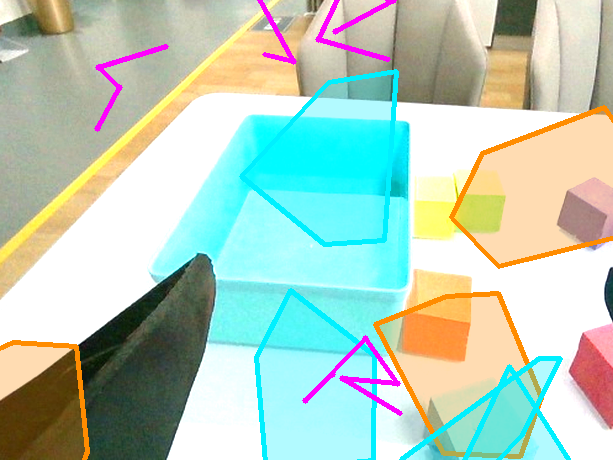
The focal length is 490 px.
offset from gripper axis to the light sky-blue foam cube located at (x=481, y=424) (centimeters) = 8.0 right; 27.4 down
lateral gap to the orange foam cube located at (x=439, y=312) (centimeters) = 6.3 right
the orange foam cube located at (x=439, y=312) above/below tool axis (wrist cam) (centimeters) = 26.9 down
